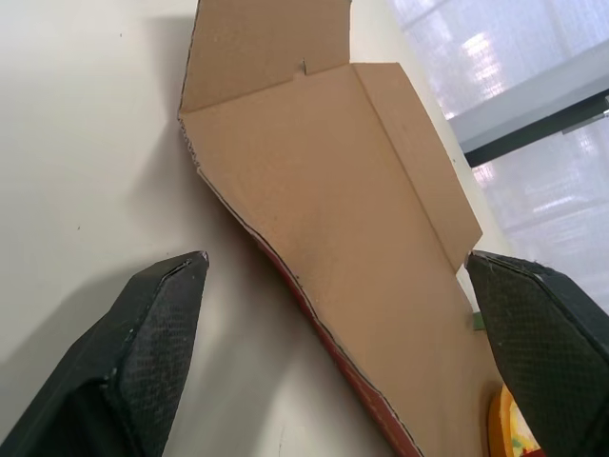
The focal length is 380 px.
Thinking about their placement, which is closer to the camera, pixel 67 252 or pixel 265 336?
pixel 67 252

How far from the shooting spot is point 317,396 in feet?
0.440

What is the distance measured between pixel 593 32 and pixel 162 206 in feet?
2.890

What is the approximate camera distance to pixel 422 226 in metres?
0.289

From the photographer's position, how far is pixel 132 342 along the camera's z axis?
0.060m

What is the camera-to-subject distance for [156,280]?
0.242ft

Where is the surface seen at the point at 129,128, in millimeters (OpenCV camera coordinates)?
(-54, -31, 115)

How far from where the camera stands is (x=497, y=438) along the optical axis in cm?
23.1

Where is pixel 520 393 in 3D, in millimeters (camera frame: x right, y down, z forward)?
(45, 34, 78)

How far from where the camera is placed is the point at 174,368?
0.250ft

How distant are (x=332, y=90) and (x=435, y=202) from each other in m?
0.135

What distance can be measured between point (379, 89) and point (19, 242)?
0.273 meters

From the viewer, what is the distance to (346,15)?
0.248 metres

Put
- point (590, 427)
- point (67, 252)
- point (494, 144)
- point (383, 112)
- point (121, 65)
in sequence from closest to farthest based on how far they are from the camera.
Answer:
point (590, 427)
point (67, 252)
point (121, 65)
point (383, 112)
point (494, 144)

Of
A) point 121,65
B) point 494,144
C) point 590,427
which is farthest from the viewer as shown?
point 494,144

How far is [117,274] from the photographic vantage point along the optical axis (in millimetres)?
97

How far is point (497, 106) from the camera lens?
0.814 meters

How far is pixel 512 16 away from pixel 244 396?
89.3cm

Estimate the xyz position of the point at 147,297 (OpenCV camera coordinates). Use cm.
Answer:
(-2.9, 1.2, 6.9)

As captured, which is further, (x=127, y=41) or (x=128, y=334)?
(x=127, y=41)

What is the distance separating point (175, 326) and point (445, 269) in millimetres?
264

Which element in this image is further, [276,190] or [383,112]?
[383,112]
